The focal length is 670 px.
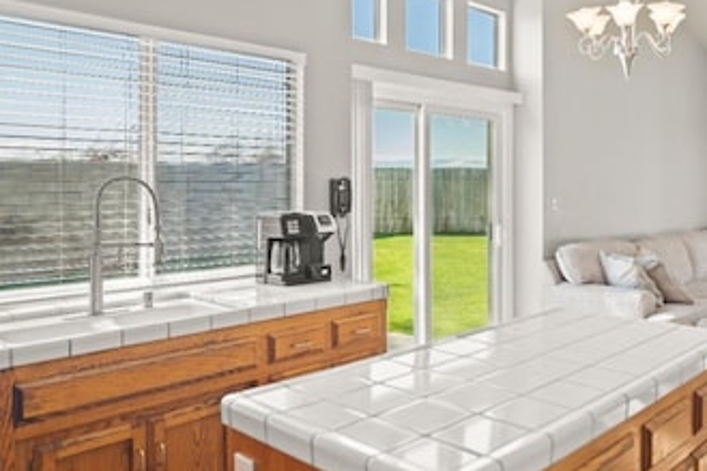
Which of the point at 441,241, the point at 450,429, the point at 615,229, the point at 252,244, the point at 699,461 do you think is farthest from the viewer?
the point at 615,229

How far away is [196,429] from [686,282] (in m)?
4.57

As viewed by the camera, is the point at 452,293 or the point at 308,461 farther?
the point at 452,293

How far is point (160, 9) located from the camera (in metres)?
3.00

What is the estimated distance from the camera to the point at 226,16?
3181 millimetres

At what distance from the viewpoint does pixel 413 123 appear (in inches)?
167

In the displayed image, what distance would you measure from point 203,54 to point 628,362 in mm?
2355

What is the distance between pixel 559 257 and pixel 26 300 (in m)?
3.30

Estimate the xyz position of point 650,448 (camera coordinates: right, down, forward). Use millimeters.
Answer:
(689, 497, 1469)

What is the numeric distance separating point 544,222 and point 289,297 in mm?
2583

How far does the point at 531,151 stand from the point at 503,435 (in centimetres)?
389

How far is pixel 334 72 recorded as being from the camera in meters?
3.59

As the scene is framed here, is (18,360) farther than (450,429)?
Yes

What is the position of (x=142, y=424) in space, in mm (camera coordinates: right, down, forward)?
(-670, 622, 2405)

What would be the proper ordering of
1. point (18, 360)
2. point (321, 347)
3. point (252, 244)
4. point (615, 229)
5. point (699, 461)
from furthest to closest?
point (615, 229) > point (252, 244) > point (321, 347) > point (18, 360) > point (699, 461)

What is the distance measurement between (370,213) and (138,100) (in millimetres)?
1452

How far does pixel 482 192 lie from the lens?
4788 millimetres

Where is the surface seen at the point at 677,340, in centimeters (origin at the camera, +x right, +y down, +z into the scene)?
(92, 30, 176)

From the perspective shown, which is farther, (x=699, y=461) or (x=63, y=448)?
(x=63, y=448)

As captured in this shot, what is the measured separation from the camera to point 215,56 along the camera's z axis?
3.19 meters

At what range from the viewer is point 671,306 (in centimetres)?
440

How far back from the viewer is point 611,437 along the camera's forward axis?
4.44ft

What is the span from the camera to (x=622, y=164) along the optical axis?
18.3 ft
